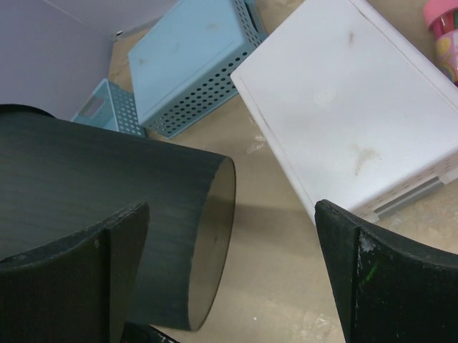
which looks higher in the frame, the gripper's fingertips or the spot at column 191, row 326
the gripper's fingertips

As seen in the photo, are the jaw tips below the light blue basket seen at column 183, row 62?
yes

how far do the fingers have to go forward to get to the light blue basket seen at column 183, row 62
around 38.9 centimetres

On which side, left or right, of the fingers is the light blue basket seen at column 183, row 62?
left

